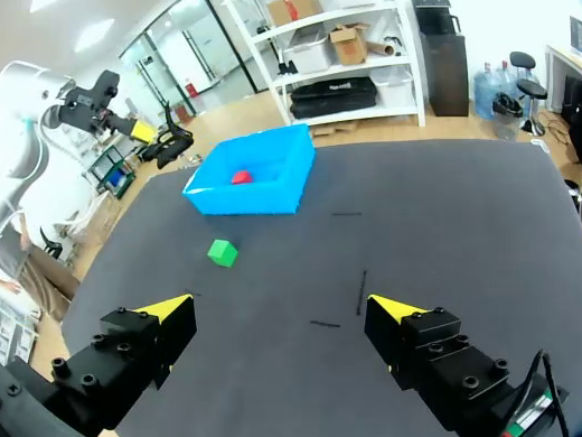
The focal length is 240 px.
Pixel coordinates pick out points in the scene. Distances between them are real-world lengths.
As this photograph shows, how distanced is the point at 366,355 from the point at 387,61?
1660 millimetres

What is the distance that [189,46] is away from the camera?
2881 millimetres

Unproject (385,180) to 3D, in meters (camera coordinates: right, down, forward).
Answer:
(0.152, -0.060, 0.357)

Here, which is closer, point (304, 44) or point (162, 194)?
point (162, 194)

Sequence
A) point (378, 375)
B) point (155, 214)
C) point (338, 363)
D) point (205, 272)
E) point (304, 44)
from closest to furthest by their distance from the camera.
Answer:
point (378, 375)
point (338, 363)
point (205, 272)
point (155, 214)
point (304, 44)

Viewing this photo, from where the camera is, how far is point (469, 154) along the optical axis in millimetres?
318

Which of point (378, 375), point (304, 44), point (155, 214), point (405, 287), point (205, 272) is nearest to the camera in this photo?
point (378, 375)

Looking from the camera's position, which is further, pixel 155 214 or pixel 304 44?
pixel 304 44

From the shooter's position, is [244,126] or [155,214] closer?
[155,214]

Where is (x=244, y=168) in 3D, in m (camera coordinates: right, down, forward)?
(-0.107, -0.116, 0.535)

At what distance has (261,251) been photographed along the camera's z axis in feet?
1.182

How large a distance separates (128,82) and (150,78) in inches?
20.31

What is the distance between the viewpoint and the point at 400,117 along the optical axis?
1.666m

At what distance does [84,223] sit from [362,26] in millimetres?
3549

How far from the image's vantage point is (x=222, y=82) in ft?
11.141

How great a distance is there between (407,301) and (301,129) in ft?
1.091

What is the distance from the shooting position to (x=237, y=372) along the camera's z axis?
0.243 meters

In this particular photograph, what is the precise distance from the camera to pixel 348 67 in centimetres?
133.3

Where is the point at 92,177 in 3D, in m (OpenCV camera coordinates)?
(-3.222, -0.661, 2.805)

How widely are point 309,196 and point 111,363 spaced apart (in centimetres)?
37.2

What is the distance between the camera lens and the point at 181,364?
0.887 feet

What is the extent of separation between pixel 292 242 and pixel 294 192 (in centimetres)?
8.2

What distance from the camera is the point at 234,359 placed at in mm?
257
